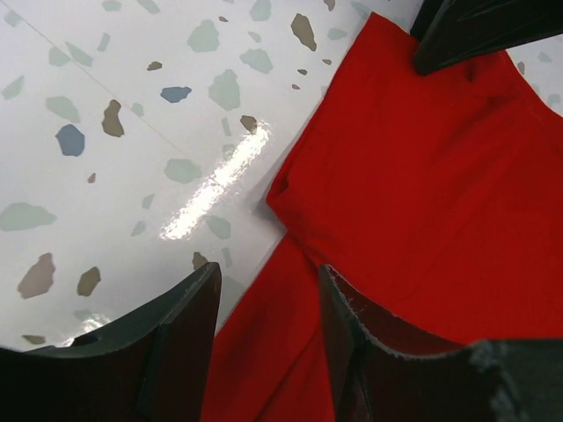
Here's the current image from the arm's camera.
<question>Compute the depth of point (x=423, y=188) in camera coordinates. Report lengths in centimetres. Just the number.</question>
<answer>22.2</answer>
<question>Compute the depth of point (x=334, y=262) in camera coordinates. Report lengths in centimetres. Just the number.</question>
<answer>19.5</answer>
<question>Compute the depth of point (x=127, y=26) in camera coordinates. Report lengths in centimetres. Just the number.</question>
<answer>18.0</answer>
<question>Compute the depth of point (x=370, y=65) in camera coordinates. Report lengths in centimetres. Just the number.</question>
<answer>22.2</answer>
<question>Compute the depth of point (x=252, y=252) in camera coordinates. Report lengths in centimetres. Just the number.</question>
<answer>18.6</answer>
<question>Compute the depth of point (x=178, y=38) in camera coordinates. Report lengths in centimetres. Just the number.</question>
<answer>18.8</answer>
